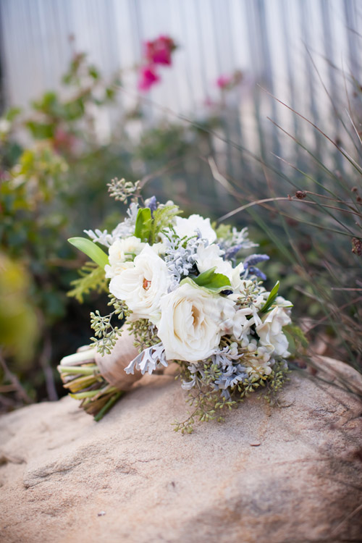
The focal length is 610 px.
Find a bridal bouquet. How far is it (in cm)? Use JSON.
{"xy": [178, 309], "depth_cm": 64.1}
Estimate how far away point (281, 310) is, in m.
0.700
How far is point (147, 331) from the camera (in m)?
0.686
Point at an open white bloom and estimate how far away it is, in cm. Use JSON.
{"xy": [192, 323], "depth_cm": 64.5}
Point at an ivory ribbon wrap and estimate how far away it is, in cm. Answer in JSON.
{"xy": [119, 362], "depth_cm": 73.4}
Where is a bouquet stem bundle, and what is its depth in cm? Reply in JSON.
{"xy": [99, 376], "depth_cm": 78.3}
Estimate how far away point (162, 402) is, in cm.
74.0
